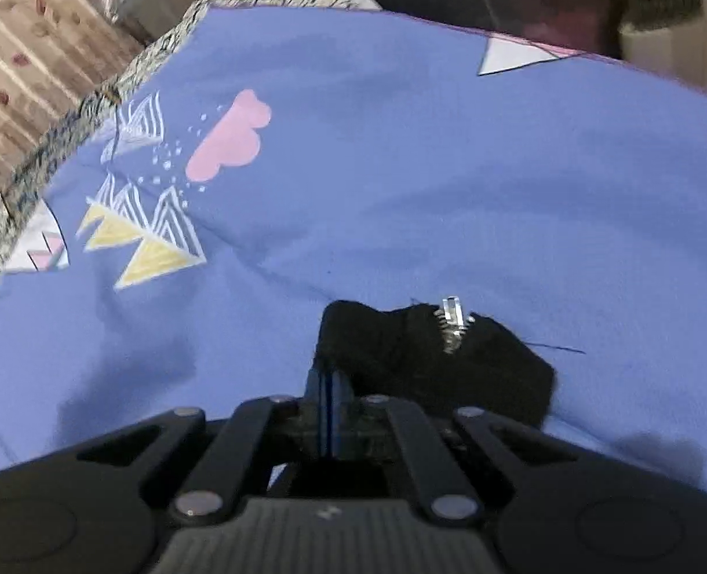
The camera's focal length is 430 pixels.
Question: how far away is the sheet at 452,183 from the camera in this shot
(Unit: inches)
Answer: The camera is 8.6 in from the sheet at 452,183.

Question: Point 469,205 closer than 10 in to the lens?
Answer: Yes.

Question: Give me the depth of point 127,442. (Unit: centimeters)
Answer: I'd estimate 7.4 cm.

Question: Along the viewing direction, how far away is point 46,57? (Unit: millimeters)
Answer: That's 836 mm.

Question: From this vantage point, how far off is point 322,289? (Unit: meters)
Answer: That's 0.229 m.

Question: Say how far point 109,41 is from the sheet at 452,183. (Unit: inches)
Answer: Approximately 46.8 in.

